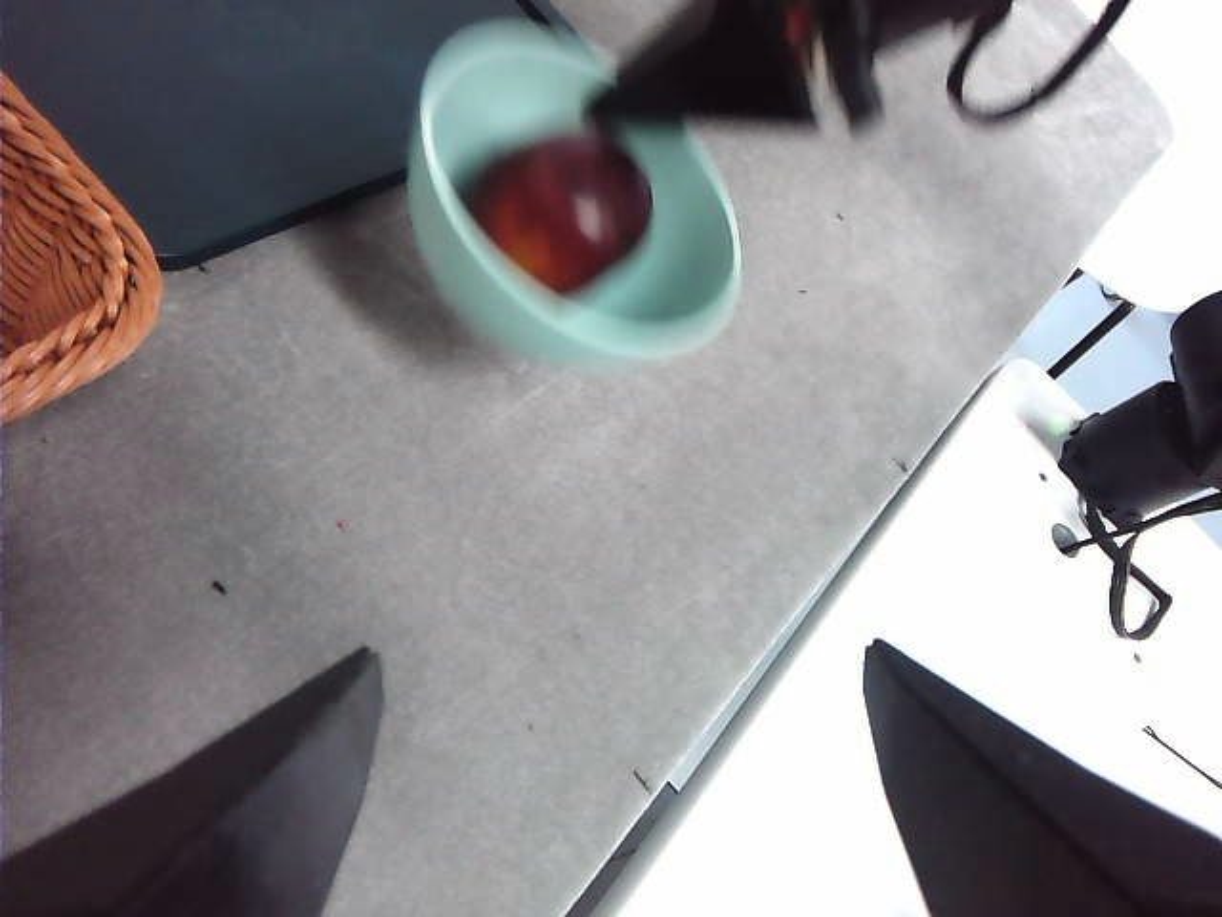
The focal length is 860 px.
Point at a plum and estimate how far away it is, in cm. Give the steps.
Position in the image: (566, 209)
Endpoints: (522, 148), (610, 265)
Apparent size = sqrt((610 - 522)^2 + (265 - 148)^2) = 146 px
True size: about 5.2 cm
Distance = focal length * true size / apparent size = 860 * 5.2 / 146 = 30.6 cm
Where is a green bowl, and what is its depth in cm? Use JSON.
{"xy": [669, 308], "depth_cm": 34.3}
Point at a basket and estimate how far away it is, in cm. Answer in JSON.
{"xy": [69, 287], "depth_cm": 25.3}
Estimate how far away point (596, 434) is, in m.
0.372
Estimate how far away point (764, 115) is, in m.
0.314
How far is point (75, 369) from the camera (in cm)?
23.0
